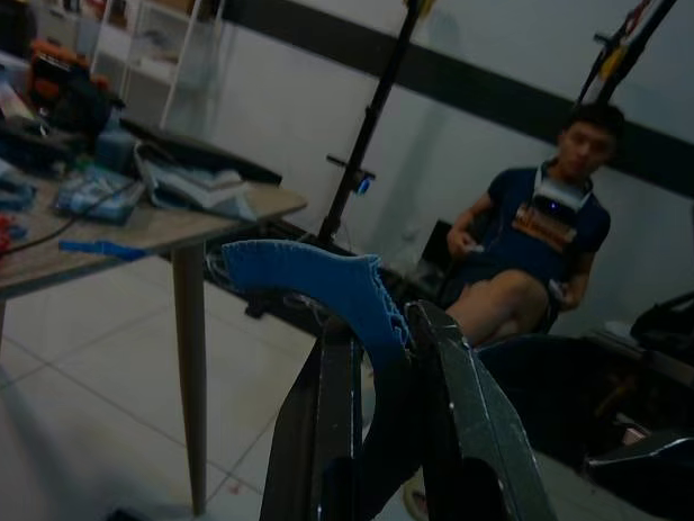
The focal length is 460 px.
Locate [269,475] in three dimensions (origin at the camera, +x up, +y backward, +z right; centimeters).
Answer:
(-3.2, -6.9, -1.2)

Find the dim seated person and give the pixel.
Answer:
[526,255]

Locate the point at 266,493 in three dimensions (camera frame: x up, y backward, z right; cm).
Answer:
(-3.4, -6.7, -1.2)

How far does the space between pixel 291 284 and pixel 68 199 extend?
497mm

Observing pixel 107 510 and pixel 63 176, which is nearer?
pixel 63 176

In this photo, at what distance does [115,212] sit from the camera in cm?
49.8

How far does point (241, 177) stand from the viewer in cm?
75.0

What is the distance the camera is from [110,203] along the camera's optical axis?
0.504 metres

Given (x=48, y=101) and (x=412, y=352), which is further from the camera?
(x=48, y=101)

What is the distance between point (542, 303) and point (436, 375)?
1342mm

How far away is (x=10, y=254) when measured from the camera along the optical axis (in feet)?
1.266

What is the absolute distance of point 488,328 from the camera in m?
1.150

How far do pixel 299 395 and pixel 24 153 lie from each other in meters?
0.581

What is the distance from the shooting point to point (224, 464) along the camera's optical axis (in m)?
1.090

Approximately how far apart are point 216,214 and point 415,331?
0.573m

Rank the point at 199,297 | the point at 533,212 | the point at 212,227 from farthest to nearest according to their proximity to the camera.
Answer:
the point at 533,212
the point at 199,297
the point at 212,227

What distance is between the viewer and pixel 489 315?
1150 millimetres

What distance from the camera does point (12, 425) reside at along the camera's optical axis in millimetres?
1023
